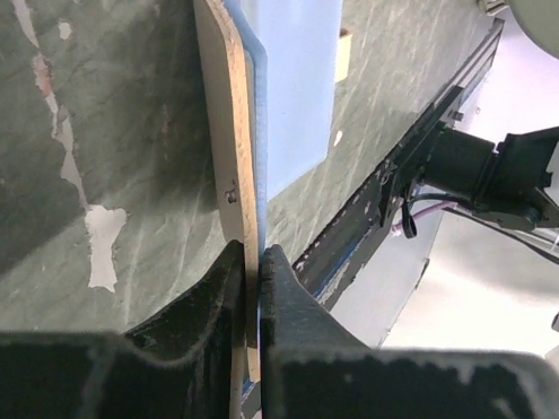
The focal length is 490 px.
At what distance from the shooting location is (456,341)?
41.94 inches

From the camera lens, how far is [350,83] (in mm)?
282

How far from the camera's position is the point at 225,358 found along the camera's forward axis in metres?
0.08

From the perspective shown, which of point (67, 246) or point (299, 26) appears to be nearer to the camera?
point (67, 246)

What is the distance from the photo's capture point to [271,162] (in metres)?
0.20

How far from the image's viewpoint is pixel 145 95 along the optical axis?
0.483ft

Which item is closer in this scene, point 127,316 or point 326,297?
point 127,316

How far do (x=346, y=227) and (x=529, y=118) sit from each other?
18.84 inches

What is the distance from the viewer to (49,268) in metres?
0.14

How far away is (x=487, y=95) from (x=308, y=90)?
624mm

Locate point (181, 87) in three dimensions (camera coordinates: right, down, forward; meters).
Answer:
(-0.033, -0.040, 0.160)

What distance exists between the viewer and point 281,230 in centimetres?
28.2

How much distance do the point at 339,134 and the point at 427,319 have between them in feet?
2.94

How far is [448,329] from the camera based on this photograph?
1.08 m

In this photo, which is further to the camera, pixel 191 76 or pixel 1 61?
pixel 191 76

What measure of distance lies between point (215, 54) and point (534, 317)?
1.11 meters

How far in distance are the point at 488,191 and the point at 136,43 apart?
0.40 metres

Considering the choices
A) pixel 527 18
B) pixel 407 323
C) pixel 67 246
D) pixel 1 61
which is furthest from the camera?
pixel 407 323

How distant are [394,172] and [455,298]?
0.78 meters

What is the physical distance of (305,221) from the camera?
0.31m

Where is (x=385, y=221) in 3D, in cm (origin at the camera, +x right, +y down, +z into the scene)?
(10.4, 1.2, 47.8)

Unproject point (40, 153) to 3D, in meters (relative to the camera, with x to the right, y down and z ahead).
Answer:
(-0.062, -0.015, 0.124)

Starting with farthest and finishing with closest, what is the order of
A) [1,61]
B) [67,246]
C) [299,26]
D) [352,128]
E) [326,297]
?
[326,297] → [352,128] → [299,26] → [67,246] → [1,61]
